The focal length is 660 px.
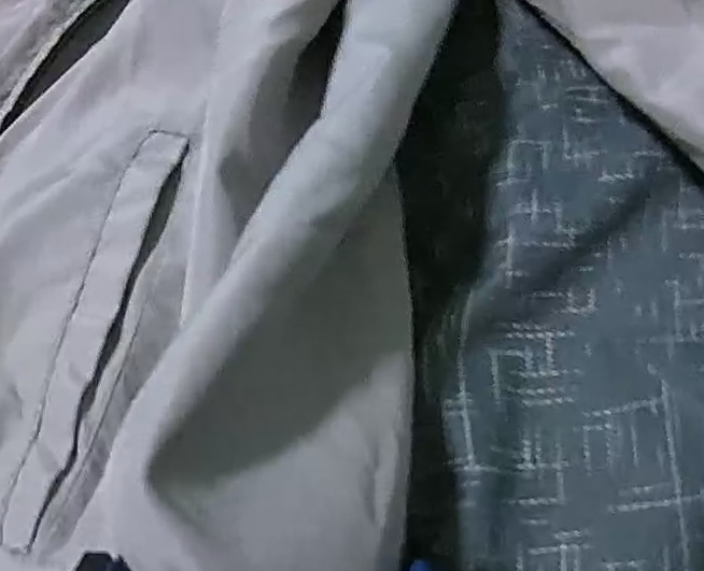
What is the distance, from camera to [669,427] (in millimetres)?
128

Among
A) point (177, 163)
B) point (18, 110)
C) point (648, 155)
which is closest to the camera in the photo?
point (648, 155)

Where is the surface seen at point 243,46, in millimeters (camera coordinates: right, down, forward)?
(-27, -65, 168)

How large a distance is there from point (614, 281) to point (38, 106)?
9.26 inches

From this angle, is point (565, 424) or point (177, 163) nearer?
point (565, 424)

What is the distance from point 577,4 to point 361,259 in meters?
0.098

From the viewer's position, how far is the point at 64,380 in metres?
0.176

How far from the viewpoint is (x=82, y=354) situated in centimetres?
17.8

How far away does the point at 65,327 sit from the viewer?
18.6 cm

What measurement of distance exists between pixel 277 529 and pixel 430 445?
47mm

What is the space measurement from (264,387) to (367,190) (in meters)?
0.048

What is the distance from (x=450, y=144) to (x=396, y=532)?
111mm

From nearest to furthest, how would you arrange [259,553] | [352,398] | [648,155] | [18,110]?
[259,553]
[352,398]
[648,155]
[18,110]

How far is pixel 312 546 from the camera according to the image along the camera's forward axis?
113 millimetres

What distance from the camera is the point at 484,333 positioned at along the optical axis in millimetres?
155

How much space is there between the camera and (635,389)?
0.135 metres

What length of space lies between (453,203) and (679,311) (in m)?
0.066

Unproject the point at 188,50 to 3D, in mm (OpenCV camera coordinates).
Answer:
(-56, -88, 226)

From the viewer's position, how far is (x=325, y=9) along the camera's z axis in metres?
0.176

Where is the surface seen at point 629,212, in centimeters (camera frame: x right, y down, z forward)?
(7.0, -2.1, 15.7)

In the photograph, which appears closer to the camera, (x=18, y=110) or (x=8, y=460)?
(x=8, y=460)

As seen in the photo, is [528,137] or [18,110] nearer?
[528,137]

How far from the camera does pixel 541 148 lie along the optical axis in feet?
0.572
